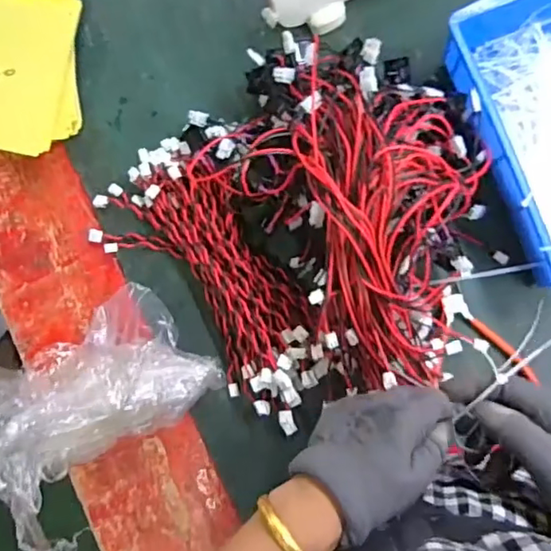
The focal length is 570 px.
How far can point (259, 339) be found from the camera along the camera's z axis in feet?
1.95

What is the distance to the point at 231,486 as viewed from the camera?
0.63 meters

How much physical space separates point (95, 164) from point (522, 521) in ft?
1.86

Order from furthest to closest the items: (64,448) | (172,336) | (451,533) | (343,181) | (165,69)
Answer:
(165,69) > (172,336) > (64,448) > (343,181) > (451,533)

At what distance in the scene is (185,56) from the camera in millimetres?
697

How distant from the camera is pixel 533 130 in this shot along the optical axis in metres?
0.57

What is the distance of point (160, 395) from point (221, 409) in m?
0.11

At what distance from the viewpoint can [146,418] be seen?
1.917 feet

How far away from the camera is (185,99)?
2.257ft

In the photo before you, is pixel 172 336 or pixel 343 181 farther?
pixel 172 336

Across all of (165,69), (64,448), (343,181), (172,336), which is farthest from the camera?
(165,69)

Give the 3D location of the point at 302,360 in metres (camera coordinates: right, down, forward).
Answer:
(0.028, 0.090, 0.604)

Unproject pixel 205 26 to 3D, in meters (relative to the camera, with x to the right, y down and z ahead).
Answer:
(-0.086, -0.303, 0.696)

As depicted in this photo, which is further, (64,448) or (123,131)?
(123,131)

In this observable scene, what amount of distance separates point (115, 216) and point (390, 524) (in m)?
0.46

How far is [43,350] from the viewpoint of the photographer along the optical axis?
66.9cm

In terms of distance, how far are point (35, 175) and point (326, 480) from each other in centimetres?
53.0

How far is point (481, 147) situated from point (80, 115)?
46.1 centimetres

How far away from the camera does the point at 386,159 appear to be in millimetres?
486

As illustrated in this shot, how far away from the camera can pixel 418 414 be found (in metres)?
0.40

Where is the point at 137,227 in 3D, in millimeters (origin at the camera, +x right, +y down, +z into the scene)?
(-163, -57, 673)

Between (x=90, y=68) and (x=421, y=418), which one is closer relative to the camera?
(x=421, y=418)

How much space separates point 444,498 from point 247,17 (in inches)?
22.24
